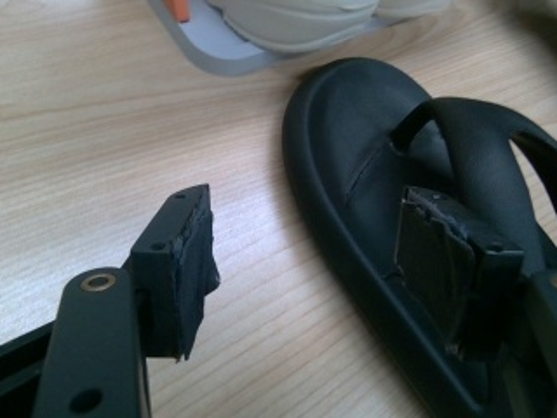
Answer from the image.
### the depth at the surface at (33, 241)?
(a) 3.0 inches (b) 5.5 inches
b

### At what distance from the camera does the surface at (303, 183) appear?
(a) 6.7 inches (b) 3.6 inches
a

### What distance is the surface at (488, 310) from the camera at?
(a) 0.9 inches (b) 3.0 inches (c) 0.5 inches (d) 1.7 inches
b

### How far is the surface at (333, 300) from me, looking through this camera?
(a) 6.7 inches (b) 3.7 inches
a

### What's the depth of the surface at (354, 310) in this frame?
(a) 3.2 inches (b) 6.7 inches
b

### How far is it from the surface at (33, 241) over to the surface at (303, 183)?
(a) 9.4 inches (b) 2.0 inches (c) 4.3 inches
c

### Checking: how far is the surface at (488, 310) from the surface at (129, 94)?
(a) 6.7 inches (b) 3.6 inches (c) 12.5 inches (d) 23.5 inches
a

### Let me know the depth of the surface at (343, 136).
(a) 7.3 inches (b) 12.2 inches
a

